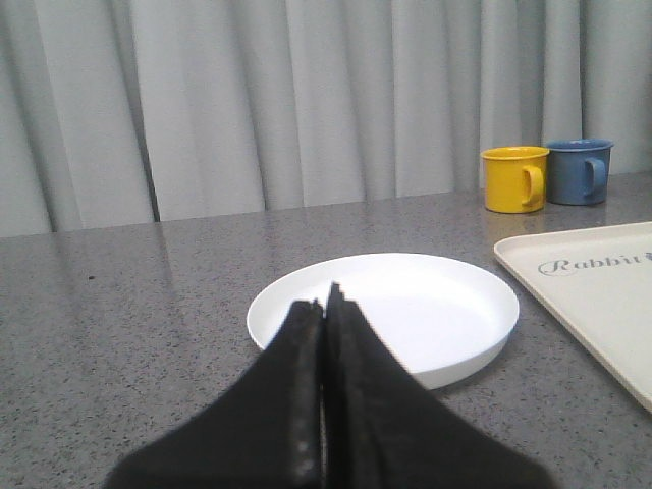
Query: Give me the range from the camera to the plate at (428, 306). Reply in plain English.
Result: Roughly 38.3 centimetres from the viewpoint.
Query: Tell me the distance between the plate at (428, 306) and the spot at (356, 456). Reply in plain English.
Result: The distance is about 32.5 centimetres.
Query: From where this photo was taken, how far away is the spot at (95, 121)? Reply in plain English.
Result: Somewhere near 67.2 centimetres.
Query: What is the Euclidean distance between the spot at (233, 443) and the spot at (500, 144)? Reply in plain English.
Result: It comes to 70.3 centimetres.
Query: Looking at this photo, what's the depth of the spot at (593, 438)? Reply in plain English.
Result: About 23.3 centimetres from the camera.
Query: Depth comparison between the spot at (605, 361) and the spot at (356, 456): which is farther? Reply in plain English.
Result: The farther one is the spot at (605, 361).
Query: Depth-wise, the spot at (450, 387) or the spot at (233, 443): which comes first? Reply in plain English.
Result: The spot at (233, 443) sits closer.
Query: i need the depth for the spot at (500, 144)
Reply in plain English.
Result: Looks like 70.3 centimetres.
